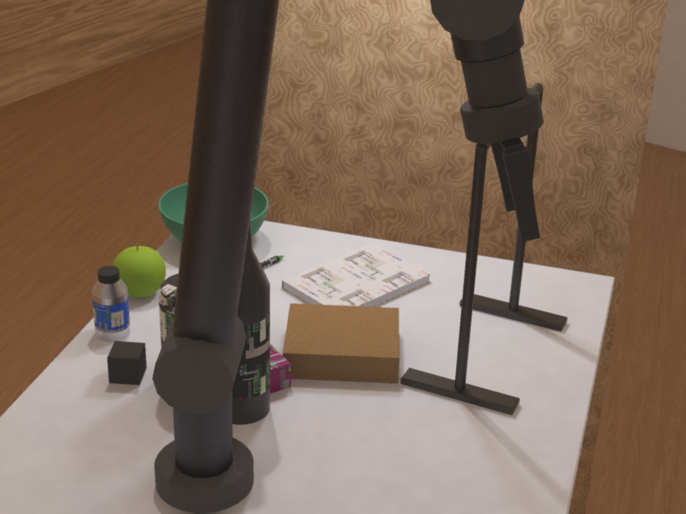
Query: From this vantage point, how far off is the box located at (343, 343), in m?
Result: 1.65
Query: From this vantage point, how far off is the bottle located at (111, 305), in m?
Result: 1.69
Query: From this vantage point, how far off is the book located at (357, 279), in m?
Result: 1.86
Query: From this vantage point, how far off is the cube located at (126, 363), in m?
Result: 1.61
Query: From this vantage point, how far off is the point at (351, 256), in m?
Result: 1.93
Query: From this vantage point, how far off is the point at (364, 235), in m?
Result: 2.25
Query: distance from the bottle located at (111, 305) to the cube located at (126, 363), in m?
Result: 0.12
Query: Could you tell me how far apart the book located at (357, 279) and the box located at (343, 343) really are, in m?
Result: 0.23
